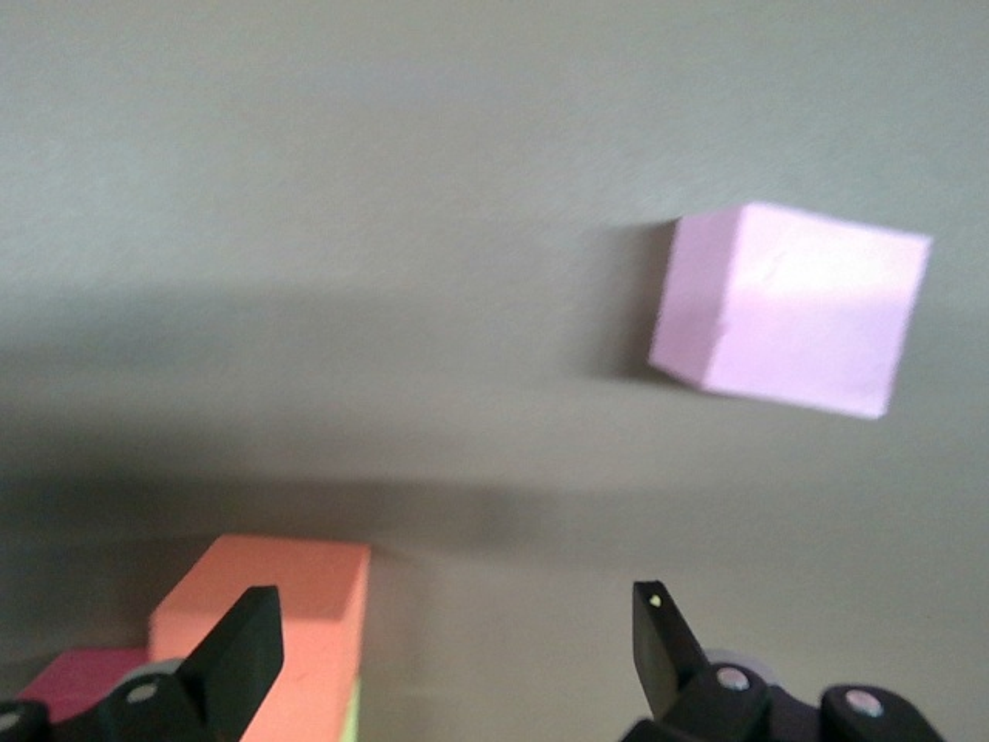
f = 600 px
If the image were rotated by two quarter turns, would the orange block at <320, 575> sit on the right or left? Right
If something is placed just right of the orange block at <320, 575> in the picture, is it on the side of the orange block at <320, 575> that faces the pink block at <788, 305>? Yes
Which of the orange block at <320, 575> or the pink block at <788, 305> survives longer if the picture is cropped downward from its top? The orange block
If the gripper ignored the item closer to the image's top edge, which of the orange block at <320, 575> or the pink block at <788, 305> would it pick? The orange block
